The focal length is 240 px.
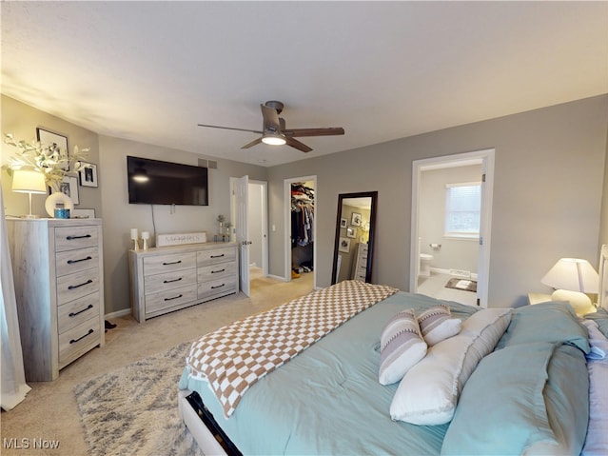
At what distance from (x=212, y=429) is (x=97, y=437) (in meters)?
0.83

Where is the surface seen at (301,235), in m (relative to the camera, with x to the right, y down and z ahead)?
(-0.06, 0.17, 5.29)

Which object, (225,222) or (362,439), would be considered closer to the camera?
(362,439)

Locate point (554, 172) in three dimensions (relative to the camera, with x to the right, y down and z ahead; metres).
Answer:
(2.43, -0.54, 2.31)

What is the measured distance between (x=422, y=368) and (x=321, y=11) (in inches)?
68.0

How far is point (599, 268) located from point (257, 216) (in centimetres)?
561

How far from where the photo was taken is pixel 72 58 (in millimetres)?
1592

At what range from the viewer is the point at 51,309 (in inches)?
77.9

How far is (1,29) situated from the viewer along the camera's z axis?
4.42ft

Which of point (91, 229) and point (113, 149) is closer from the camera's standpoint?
point (91, 229)

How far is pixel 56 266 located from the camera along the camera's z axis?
201 centimetres

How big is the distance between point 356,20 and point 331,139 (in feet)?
6.55

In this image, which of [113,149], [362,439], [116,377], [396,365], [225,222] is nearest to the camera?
[362,439]

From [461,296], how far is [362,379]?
3.67m

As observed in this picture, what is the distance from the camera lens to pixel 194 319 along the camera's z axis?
313cm

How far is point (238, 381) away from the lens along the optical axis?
110 centimetres

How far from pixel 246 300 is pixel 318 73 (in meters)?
3.26

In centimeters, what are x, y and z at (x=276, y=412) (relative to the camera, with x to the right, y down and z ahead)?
(-11, 73, 95)

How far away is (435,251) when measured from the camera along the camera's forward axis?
18.2 feet

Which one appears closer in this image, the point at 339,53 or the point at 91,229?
the point at 339,53

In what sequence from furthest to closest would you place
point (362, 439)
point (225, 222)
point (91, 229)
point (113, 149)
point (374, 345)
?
point (225, 222) → point (113, 149) → point (91, 229) → point (374, 345) → point (362, 439)

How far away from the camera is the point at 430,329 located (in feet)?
4.13

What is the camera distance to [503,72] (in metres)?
1.75
